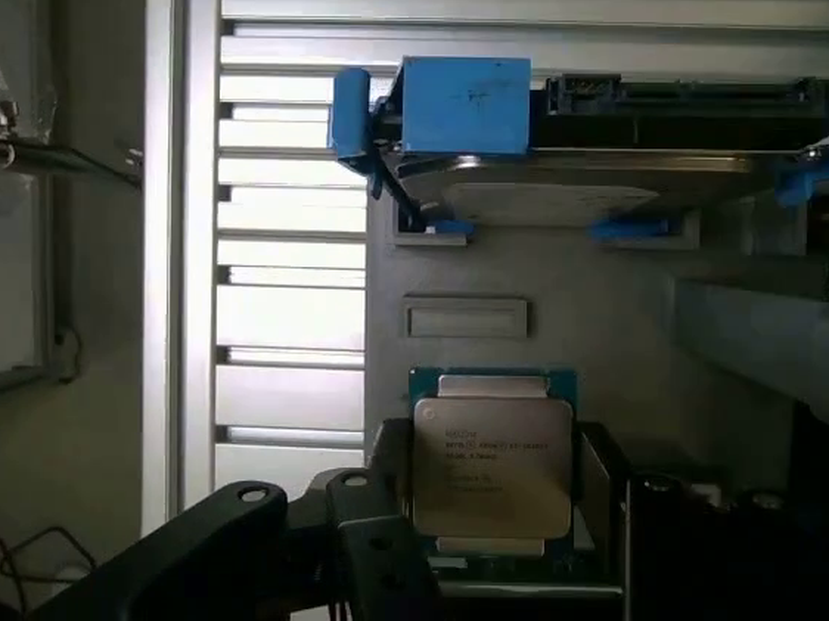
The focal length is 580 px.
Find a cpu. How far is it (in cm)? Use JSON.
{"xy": [493, 465], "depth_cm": 14.1}
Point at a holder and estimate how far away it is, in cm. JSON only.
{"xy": [592, 311], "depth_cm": 27.0}
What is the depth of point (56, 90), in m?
1.046
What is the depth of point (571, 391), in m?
0.152
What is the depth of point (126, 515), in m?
1.153
